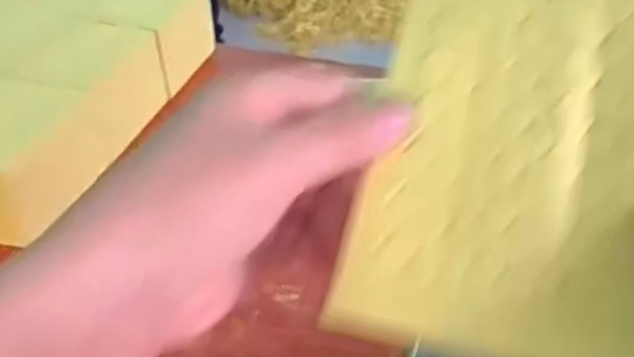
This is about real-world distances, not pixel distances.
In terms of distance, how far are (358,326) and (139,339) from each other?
2.78 inches

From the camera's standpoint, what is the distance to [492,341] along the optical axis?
0.773 feet

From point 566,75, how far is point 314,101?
0.092 metres

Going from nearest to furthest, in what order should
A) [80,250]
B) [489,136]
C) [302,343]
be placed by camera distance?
1. [80,250]
2. [489,136]
3. [302,343]

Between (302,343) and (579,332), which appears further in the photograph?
(302,343)

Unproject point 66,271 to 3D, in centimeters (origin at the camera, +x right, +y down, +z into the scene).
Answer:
(-7.6, 2.8, 22.3)

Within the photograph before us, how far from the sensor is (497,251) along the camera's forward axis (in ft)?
0.783

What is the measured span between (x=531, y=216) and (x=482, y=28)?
0.075 meters

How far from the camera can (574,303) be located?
0.754ft

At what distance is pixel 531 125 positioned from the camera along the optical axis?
0.810 feet

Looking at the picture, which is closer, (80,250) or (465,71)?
(80,250)

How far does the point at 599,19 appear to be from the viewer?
0.254m

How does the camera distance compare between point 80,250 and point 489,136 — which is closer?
point 80,250

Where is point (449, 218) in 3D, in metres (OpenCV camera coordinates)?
(0.047, 0.014, 0.246)

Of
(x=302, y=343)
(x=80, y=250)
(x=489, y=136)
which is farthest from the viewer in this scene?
(x=302, y=343)

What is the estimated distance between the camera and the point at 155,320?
232 mm

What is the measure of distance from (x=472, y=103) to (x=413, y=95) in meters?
0.022

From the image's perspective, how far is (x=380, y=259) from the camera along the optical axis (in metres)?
0.246

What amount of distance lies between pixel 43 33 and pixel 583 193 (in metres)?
0.876

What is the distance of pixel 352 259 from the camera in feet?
0.812

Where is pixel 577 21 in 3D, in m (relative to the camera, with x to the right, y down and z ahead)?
(0.097, -0.058, 0.254)

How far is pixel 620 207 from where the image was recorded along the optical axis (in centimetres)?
23.1

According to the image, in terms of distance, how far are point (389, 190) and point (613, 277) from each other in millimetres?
82
